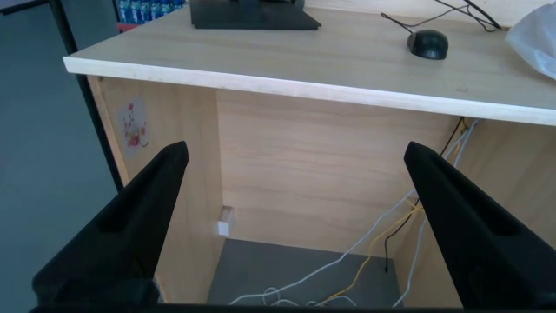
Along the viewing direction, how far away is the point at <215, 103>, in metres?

About 0.804 m.

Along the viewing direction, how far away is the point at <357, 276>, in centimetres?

110.4 cm or so.

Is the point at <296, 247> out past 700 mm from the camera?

Yes

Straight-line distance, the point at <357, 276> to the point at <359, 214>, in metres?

Around 0.266 m, point to point.

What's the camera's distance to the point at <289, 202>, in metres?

About 1.037 m.

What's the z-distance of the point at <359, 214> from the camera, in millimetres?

The point at <359, 214> sits about 1042 mm away.

